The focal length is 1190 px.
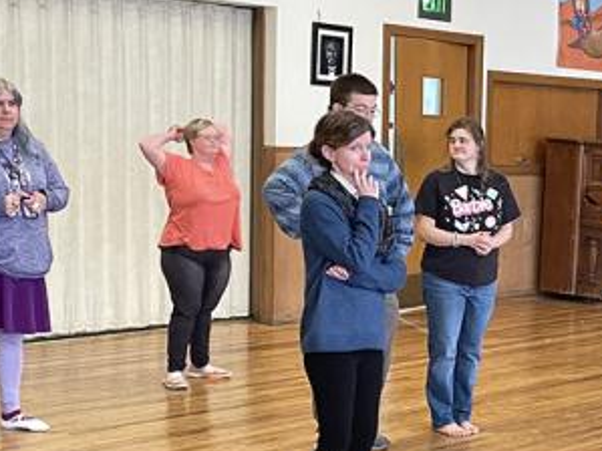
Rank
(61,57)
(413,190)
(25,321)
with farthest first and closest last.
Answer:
1. (413,190)
2. (61,57)
3. (25,321)

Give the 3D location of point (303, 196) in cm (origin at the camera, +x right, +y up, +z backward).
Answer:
(1, 9, -369)

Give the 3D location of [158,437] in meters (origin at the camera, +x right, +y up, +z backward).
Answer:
(-0.57, -0.86, -4.98)

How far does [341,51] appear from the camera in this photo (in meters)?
7.85

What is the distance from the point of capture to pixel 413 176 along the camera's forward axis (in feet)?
28.1

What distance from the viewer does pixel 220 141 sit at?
583 centimetres

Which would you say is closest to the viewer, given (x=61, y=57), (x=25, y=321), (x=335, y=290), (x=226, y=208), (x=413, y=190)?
(x=335, y=290)

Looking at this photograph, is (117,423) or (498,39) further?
(498,39)

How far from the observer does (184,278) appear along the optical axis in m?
5.80

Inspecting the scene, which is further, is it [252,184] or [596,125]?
[596,125]

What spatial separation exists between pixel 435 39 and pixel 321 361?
550 centimetres

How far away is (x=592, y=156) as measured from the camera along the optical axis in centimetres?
898

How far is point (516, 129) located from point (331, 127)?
6.06 metres

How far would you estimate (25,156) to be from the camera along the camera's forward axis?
4854 millimetres

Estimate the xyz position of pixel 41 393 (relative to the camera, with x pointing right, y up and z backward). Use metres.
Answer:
(-1.18, -0.78, -5.77)

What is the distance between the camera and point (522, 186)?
9.20 metres

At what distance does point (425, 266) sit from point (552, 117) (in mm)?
5016

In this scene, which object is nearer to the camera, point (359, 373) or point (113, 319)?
point (359, 373)

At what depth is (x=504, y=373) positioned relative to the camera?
6287mm

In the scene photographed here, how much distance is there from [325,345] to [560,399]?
267cm

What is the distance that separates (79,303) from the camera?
7.20 m

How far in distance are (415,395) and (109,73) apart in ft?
9.17

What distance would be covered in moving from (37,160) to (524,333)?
3770mm
